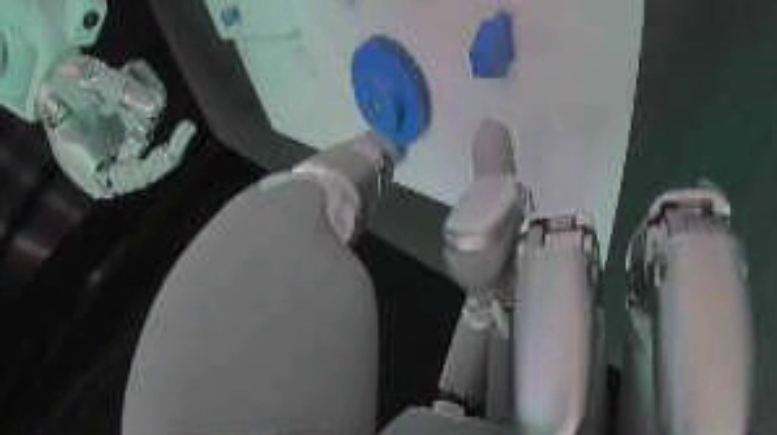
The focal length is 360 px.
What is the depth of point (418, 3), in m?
0.178
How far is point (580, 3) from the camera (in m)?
0.128
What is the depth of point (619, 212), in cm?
17.8
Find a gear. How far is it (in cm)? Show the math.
Pixel: (389, 87)
Opposite edges: (355, 55), (427, 127)
Apparent span = √((427 − 355)² + (127 − 55)²) = 102 px
True span ≈ 5.8 cm
Depth = focal length × true span ÷ apparent span = 360 × 5.8 ÷ 102 = 20.5 cm
